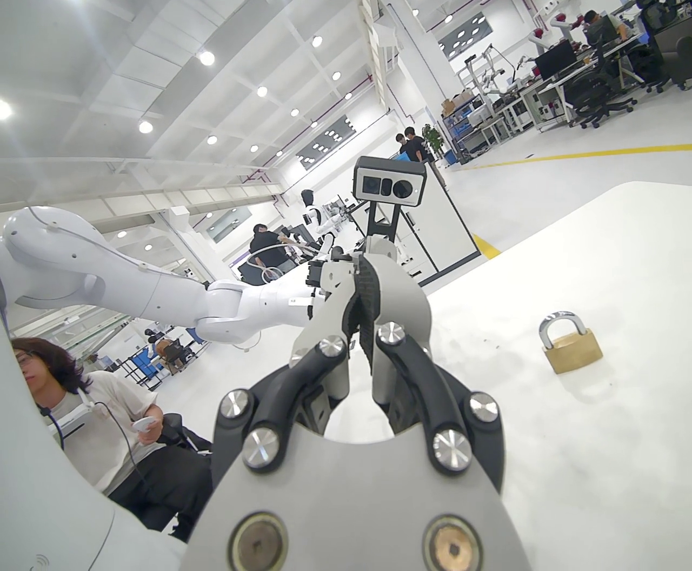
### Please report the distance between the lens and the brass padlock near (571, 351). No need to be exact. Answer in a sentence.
From the lens, the brass padlock near (571, 351) is about 0.23 m away.

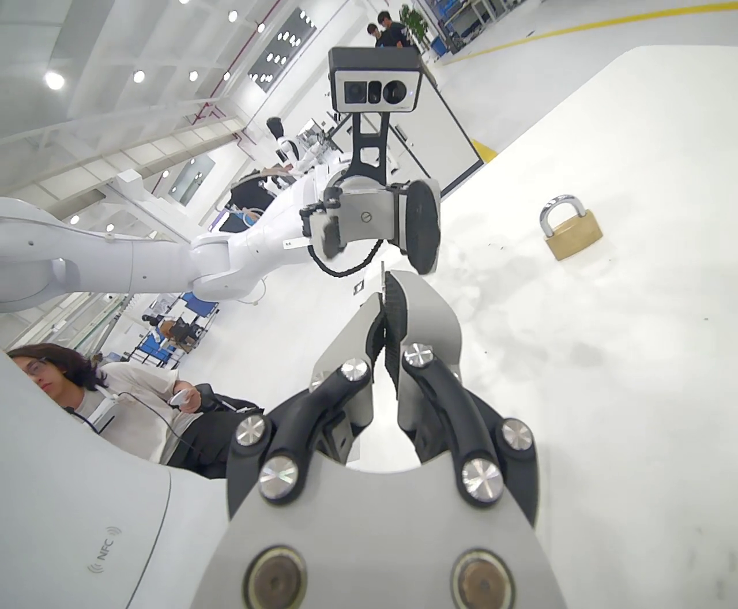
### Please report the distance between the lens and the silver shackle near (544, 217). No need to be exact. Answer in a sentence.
From the lens, the silver shackle near (544, 217) is about 0.25 m away.

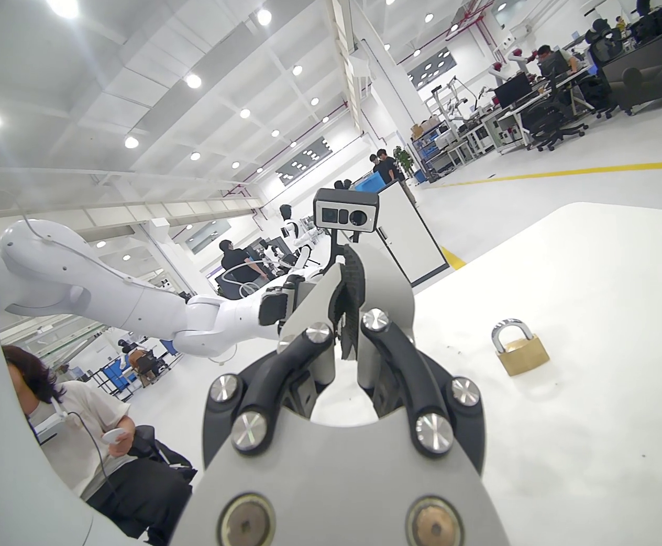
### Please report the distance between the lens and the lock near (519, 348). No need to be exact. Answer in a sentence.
From the lens, the lock near (519, 348) is about 0.26 m away.

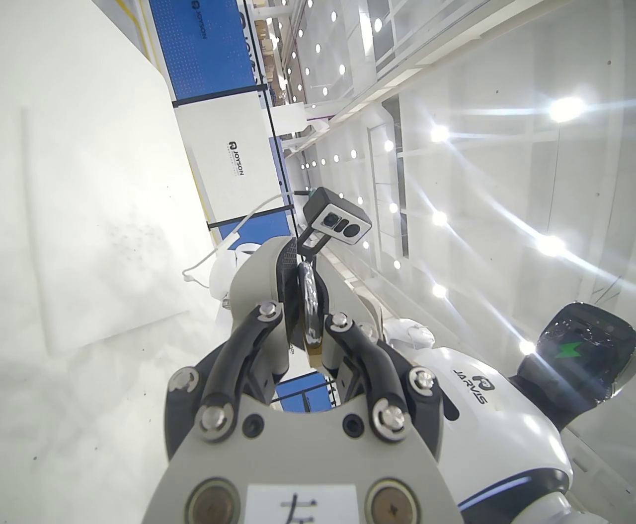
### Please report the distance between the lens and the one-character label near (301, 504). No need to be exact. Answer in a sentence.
From the lens, the one-character label near (301, 504) is about 0.05 m away.

